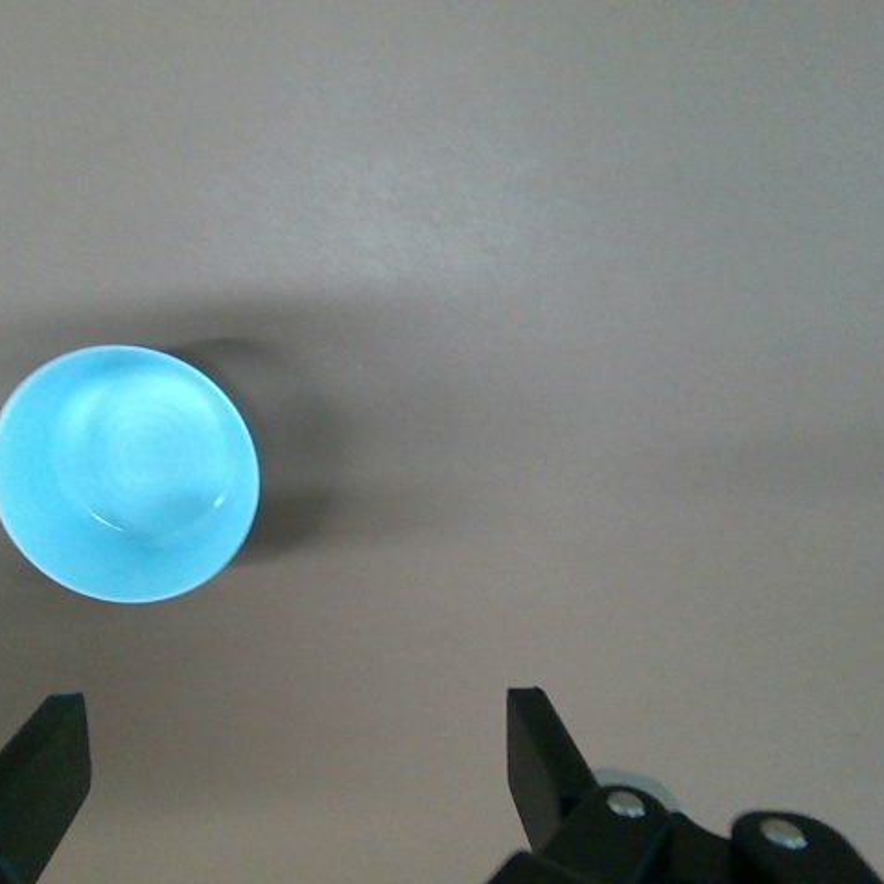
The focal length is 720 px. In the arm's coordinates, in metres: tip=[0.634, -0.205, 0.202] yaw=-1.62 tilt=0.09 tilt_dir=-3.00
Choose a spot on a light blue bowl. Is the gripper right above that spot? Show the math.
Light blue bowl: at (122, 455)
Going straight down, the gripper lands at: (313, 476)
Error right in the picture ~ -0.098 m
Error up in the picture ~ 0.013 m
Picture right, in the arm's axes = (cos(yaw), sin(yaw)) = (cos(-1.62), sin(-1.62)) = (-0.049, -0.999)
Picture up, in the arm's axes = (-sin(yaw), cos(yaw)) = (0.999, -0.049)
Move = error right * picture right + error up * picture up = -0.098 * (-0.049, -0.999) + 0.013 * (0.999, -0.049) = (0.018, 0.097) m
New position = tip + move = (0.634, -0.205) + (0.018, 0.097) = (0.652, -0.108) m
Distance to move = sqrt(0.018**2 + 0.097**2) = 0.099 m
Lined up (within 0.02 m)? 0.099 >= 0.02, so no
